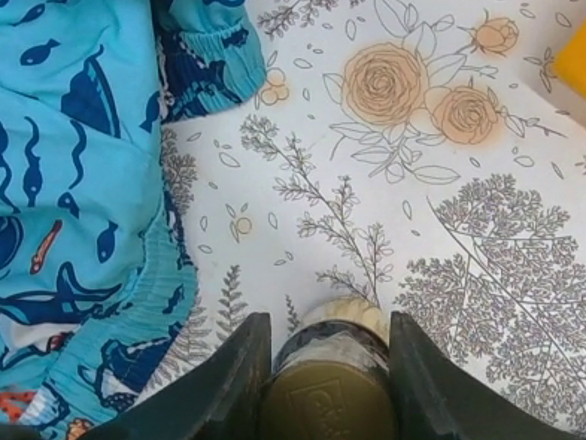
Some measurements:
pixel (x=84, y=275) z distance from camera (millimeters) = 227
lens-to-pixel (x=498, y=263) distance (millimeters) = 256
depth to pixel (x=215, y=124) (millimeters) = 287
pixel (x=215, y=124) → pixel (x=142, y=331) length (millimeters) = 102
depth at pixel (x=261, y=272) (millimeters) = 275
pixel (x=527, y=85) depth estimate (millimeters) = 263
camera depth of pixel (x=446, y=319) (millimeters) = 258
